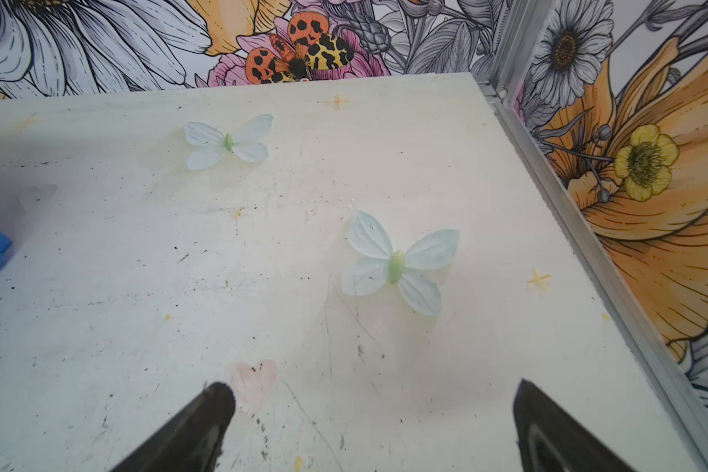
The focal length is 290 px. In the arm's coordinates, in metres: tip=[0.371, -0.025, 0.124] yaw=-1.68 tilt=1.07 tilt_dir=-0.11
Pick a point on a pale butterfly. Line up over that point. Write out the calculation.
Pale butterfly: pixel (382, 267)
Spot straight below the gripper: (367, 421)
Offset right in the picture ≈ 0.013 m
Offset up in the picture ≈ 0.107 m
Picture right, in the arm's axes = (cos(yaw), sin(yaw)) = (cos(-1.68), sin(-1.68)) = (-0.109, -0.994)
Picture up, in the arm's axes = (-sin(yaw), cos(yaw)) = (0.994, -0.109)
Move = offset right × picture right + offset up × picture up = 0.013 × (-0.109, -0.994) + 0.107 × (0.994, -0.109) = (0.105, -0.025) m
Target = tip + move = (0.371, -0.025) + (0.105, -0.025) = (0.476, -0.050) m
Distance to move = √(0.105² + (-0.025)²) = 0.108 m
Lined up before moving (within 0.02 m)? 0.108 ≥ 0.02, so no
